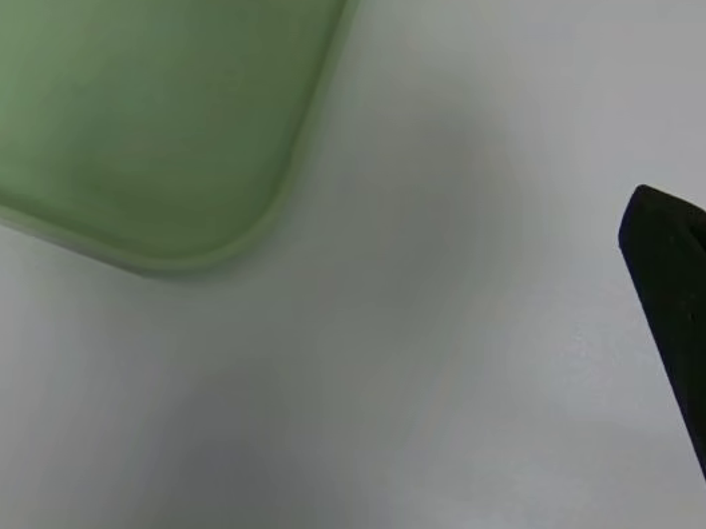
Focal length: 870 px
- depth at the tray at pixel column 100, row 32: 24.0 cm
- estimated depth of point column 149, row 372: 23.6 cm
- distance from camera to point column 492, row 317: 23.5 cm
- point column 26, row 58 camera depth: 24.0 cm
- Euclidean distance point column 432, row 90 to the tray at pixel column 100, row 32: 9.5 cm
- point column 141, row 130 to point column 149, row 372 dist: 6.8 cm
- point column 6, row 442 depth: 23.5 cm
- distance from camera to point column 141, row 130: 23.8 cm
